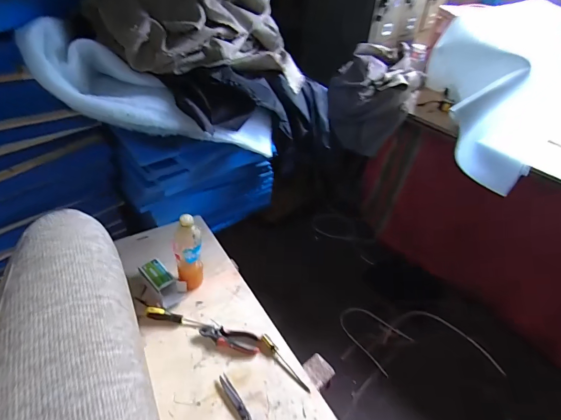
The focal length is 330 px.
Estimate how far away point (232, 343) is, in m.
0.922
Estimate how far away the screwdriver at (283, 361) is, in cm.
90.8
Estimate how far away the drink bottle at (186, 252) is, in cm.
96.4
